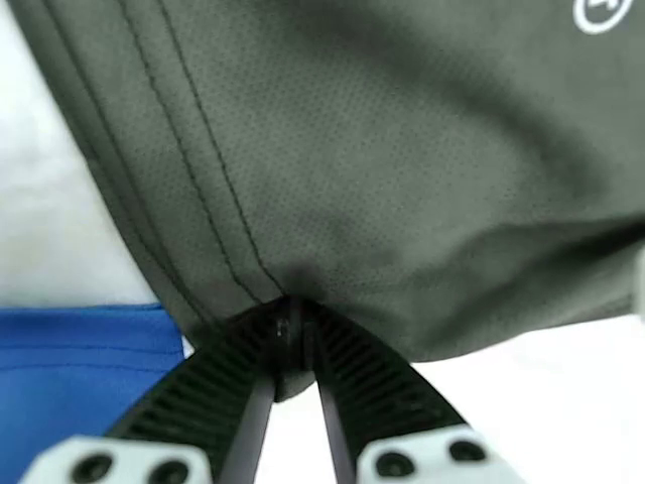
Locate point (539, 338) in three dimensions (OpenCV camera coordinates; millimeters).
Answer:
(62, 27, 131)

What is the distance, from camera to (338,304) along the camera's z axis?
119mm

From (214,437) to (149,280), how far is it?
0.154ft

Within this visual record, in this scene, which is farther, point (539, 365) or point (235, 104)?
point (539, 365)

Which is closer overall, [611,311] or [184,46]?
[184,46]

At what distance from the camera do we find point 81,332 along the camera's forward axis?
0.12m

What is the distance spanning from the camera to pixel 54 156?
3.94 inches

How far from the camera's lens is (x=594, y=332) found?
0.13 m

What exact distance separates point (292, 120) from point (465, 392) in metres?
0.10

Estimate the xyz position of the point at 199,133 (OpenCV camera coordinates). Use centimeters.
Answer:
(-2.6, -2.3, 9.7)

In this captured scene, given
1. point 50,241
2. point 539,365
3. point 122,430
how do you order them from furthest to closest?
point 539,365 > point 50,241 > point 122,430

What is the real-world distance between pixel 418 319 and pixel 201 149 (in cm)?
7.2

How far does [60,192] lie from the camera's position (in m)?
0.10

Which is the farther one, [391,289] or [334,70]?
[391,289]

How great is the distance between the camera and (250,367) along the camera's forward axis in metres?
0.10

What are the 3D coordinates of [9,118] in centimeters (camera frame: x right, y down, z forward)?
(-6.6, -2.6, 9.6)

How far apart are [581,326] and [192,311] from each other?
0.11 meters

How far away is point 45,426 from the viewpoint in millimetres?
129

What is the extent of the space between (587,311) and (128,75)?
0.13 m

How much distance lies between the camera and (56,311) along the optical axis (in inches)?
4.51

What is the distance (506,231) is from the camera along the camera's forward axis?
118 mm

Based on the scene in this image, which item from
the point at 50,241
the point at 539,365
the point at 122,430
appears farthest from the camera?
the point at 539,365

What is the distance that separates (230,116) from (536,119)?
0.223 feet
